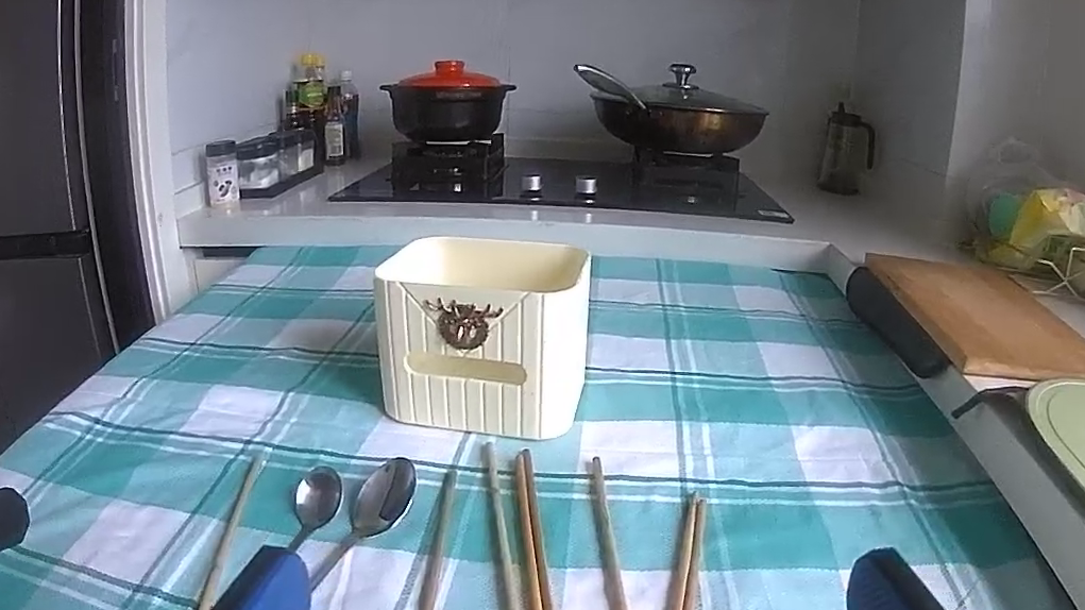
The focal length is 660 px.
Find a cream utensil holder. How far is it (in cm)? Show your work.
Position in the image: (482, 324)
Edges: (376, 330), (586, 344)
Span in the image = sqrt((586 - 376)**2 + (344 - 330)**2) = 210 px
Physical span ~ 16.6 cm
Distance from the camera = focal length * physical span / span in the image = 660 * 16.6 / 210 = 52.2 cm
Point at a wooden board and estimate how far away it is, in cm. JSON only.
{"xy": [979, 315], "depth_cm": 60.3}
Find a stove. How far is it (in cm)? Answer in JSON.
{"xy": [477, 175], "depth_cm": 112.4}
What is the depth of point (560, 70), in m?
1.342
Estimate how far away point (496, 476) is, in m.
0.471
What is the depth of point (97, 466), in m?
0.433
